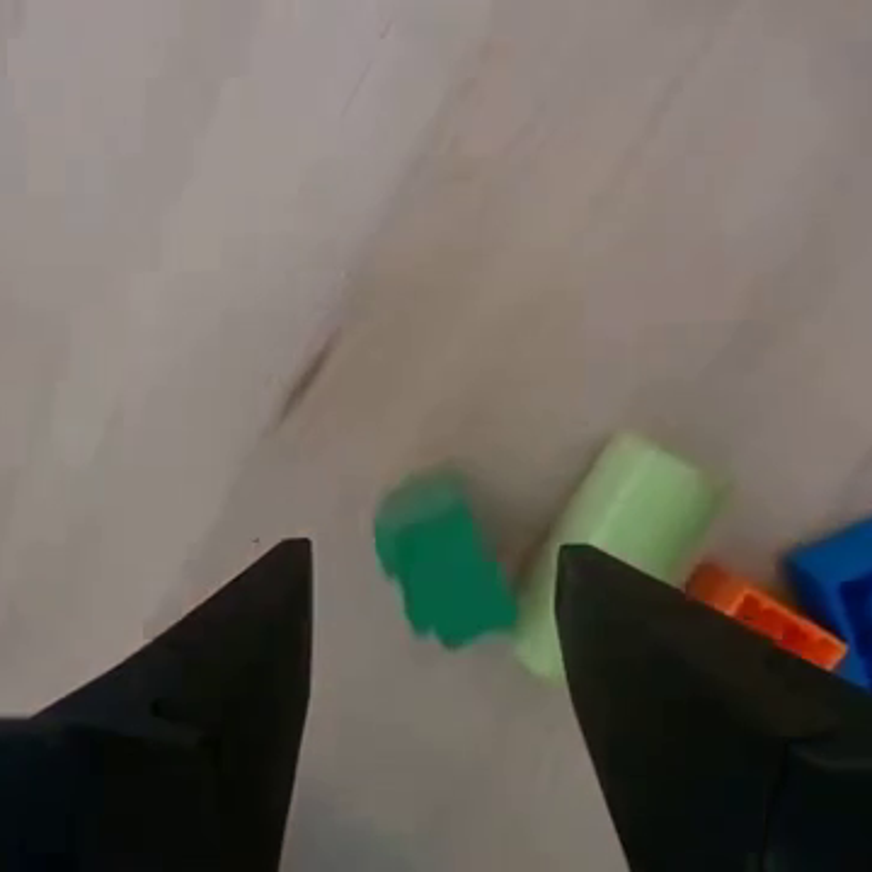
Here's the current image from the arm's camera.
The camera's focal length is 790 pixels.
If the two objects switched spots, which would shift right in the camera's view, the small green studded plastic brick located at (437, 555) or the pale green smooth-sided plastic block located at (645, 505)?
the small green studded plastic brick
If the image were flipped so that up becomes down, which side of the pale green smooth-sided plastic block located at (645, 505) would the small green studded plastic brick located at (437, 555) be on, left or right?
left
